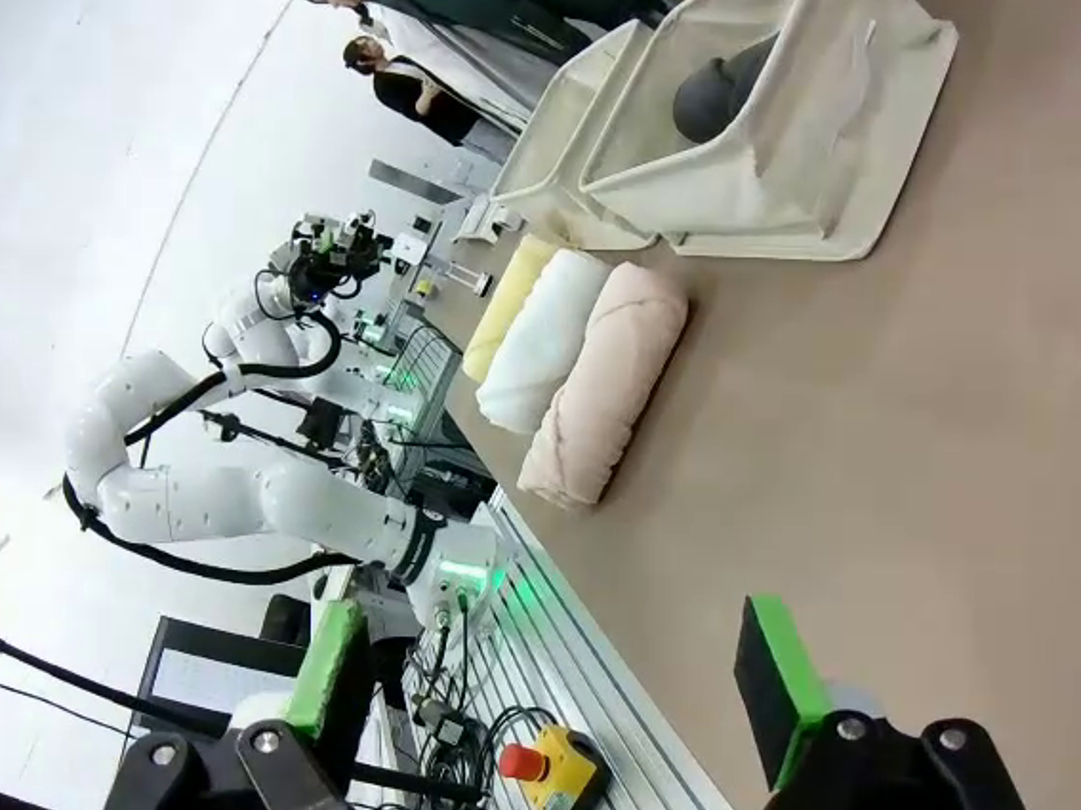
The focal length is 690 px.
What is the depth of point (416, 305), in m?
3.239
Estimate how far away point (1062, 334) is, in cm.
27.0
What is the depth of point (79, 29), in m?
3.203
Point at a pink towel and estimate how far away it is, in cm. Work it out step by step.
Position in the image: (605, 408)
Edge pixels: (553, 501), (661, 272)
Apparent size = √((661 − 553)² + (501 − 272)²) = 253 px
Real size ≈ 21.4 cm
Depth = focal length × real size / apparent size = 690 × 21.4 / 253 = 58.4 cm
